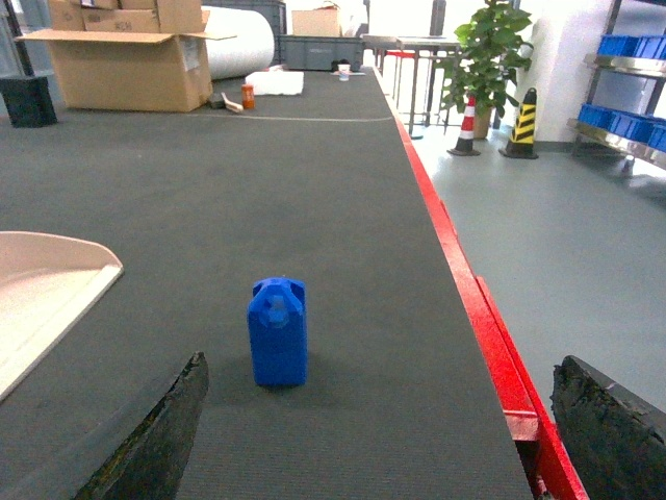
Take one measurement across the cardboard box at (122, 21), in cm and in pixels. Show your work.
Actual span ≈ 25.6 cm
Edges: (84, 20), (158, 22)
Apparent span = sqrt((158 - 84)^2 + (22 - 20)^2) = 74 px
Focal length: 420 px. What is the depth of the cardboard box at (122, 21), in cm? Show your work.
Distance = focal length * actual span / apparent span = 420 * 25.6 / 74 = 145.3 cm
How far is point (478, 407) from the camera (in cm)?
35.0
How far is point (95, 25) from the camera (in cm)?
137.7
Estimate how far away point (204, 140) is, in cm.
114.5
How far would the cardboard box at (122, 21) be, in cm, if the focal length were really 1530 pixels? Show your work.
Distance = focal length * actual span / apparent span = 1530 * 25.6 / 74 = 529.3 cm
